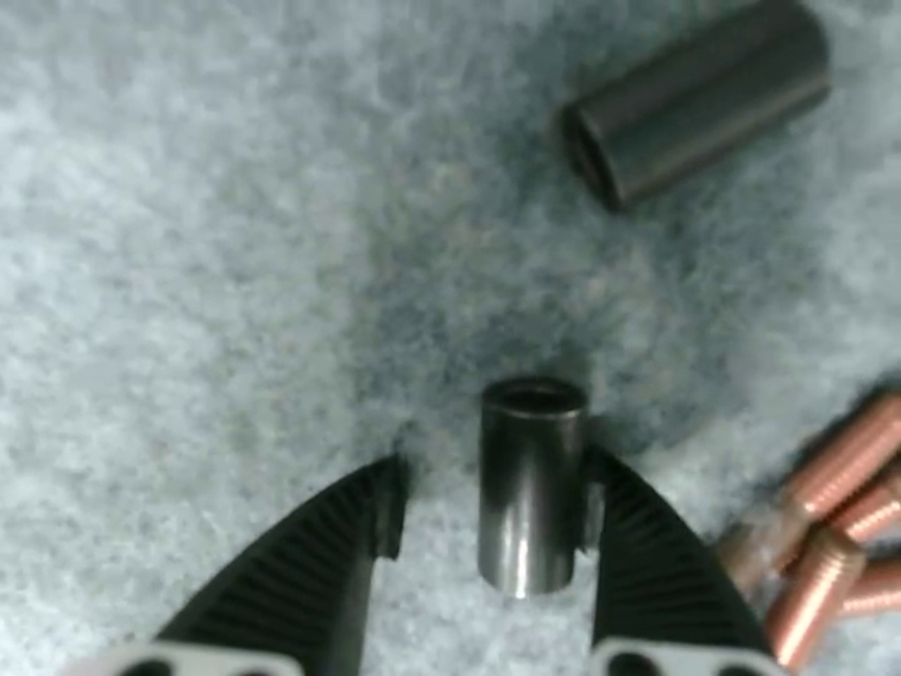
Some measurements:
Compute the real length of the upright sleeve. Give it in cm.
4
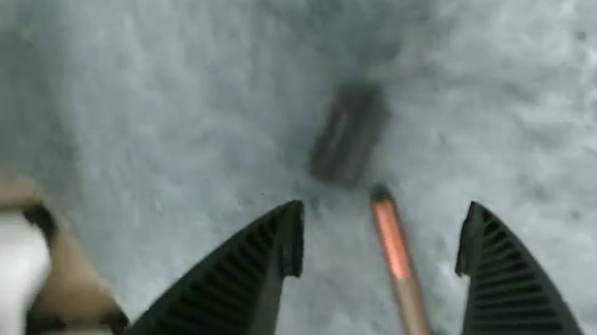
Compute the real length of the short dark sleeve. Give it in cm.
4
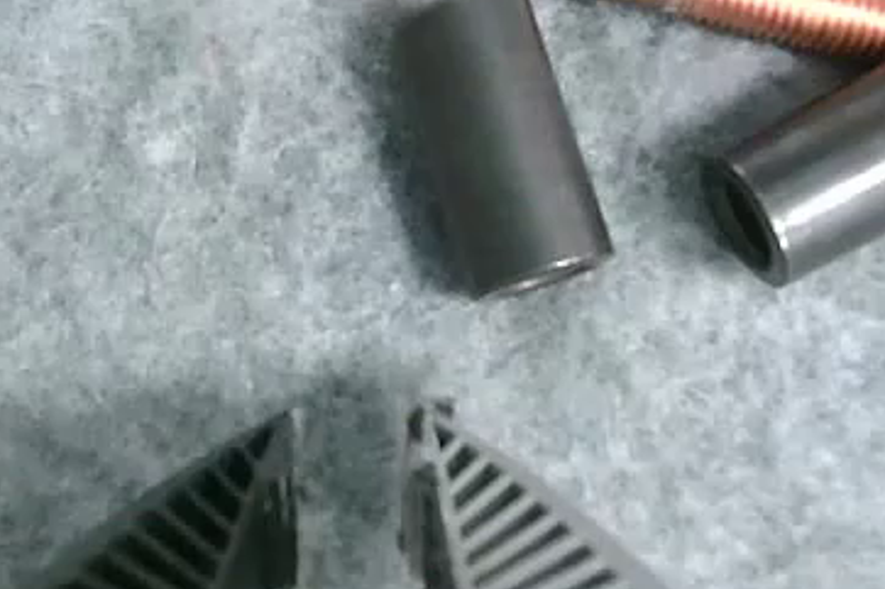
Compute the real length of the dark sleeve. Give it in cm.
3
